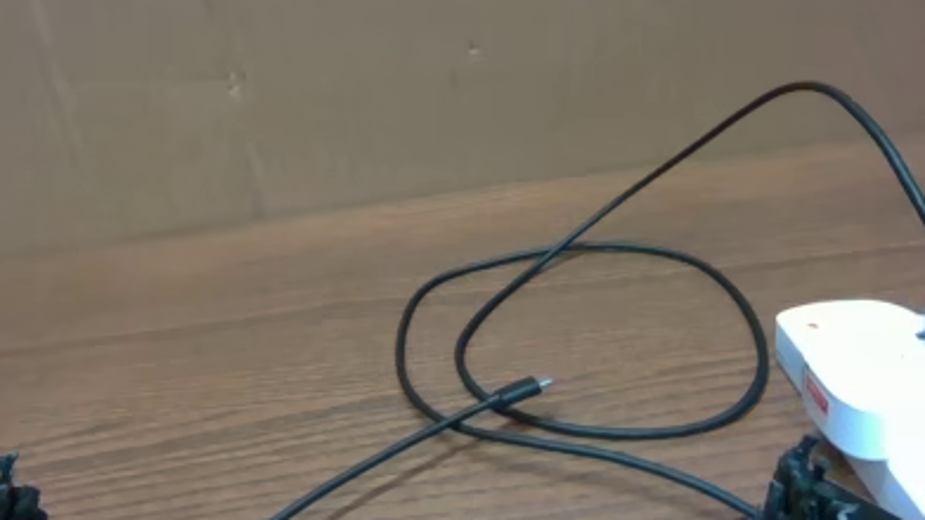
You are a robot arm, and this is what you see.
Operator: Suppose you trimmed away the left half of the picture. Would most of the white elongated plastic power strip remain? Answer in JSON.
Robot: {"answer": "yes"}
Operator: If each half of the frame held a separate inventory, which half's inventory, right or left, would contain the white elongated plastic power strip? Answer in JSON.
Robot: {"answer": "right"}
